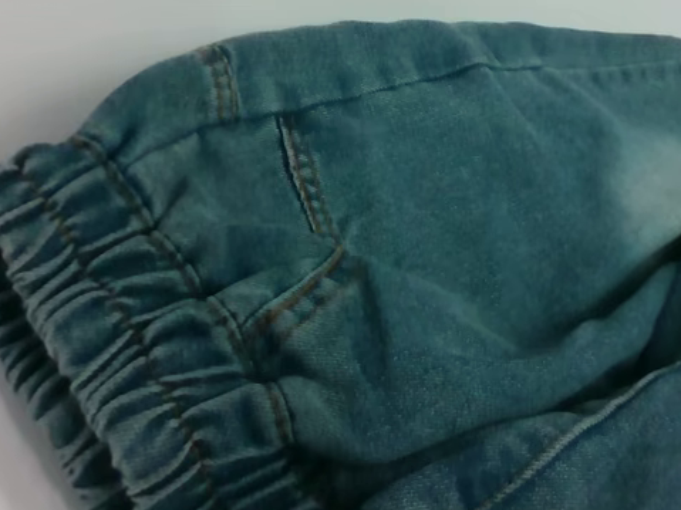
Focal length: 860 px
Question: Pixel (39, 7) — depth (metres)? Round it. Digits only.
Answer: 0.28

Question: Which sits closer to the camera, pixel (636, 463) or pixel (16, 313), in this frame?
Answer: pixel (16, 313)

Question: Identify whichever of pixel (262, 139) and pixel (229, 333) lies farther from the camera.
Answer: pixel (262, 139)

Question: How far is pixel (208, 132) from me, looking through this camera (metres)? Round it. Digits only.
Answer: 0.27

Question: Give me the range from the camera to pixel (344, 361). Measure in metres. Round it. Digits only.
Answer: 0.24

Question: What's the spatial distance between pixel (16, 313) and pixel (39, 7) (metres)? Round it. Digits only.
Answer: 0.11

